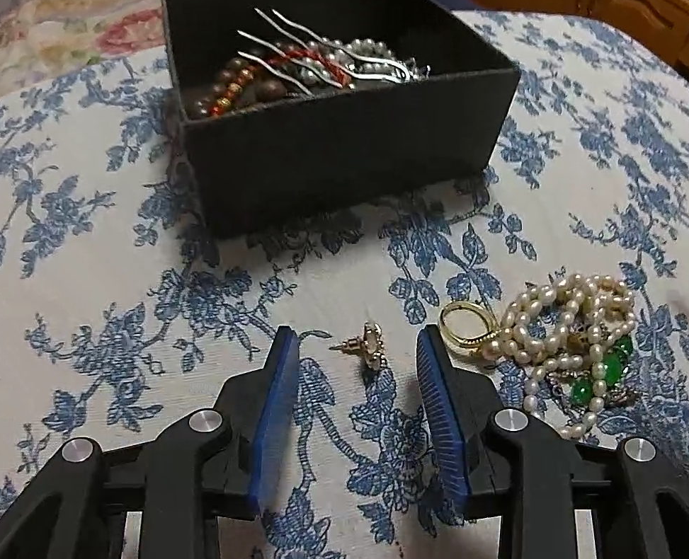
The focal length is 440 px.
Q: From this vantage point, how far off is the spot at pixel (64, 106)? Report lengths in centimeters.
A: 20.8 cm.
Q: For this image, determine the depth of the spot at pixel (100, 236). Report lengths in centimeters.
A: 15.9 cm.
Q: please estimate depth for the spot at pixel (96, 261)
Report lengths in centimeters.
A: 15.3 cm.
